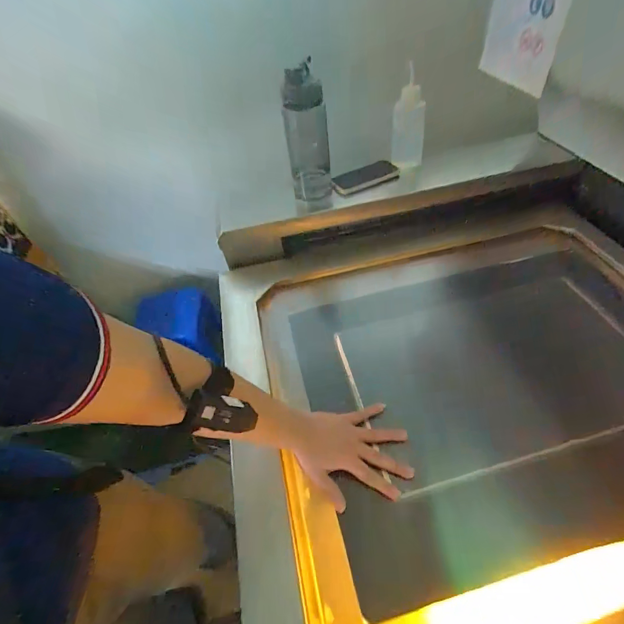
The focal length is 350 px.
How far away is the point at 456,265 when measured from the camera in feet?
2.67

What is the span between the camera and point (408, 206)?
2.729ft

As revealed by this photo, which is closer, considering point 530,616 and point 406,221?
point 530,616

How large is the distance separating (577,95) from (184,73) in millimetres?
950

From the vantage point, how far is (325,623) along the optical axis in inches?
16.65

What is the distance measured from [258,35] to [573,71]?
76.7 cm

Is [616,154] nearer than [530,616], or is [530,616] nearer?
[530,616]

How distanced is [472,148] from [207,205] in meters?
0.76

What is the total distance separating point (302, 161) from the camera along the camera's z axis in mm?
817

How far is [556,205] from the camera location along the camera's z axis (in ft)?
2.61

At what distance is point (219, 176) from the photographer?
2.677 ft

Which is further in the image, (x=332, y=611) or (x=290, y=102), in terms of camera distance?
(x=290, y=102)

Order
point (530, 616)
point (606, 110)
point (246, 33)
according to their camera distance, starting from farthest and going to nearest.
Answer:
point (606, 110) → point (246, 33) → point (530, 616)

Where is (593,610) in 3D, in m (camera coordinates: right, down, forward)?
(0.322, 0.340, 0.391)

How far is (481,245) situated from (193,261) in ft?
2.35

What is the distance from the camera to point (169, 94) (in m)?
0.80

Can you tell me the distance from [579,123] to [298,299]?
0.93m

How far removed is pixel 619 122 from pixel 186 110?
1124mm

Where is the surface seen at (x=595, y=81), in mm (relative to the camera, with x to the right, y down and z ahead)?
(714, -581, 864)

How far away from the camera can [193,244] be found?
35.94 inches

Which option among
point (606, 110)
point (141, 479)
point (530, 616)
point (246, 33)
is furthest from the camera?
point (606, 110)

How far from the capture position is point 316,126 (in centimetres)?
72.3

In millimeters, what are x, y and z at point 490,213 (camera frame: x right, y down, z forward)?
(429, -236, 829)
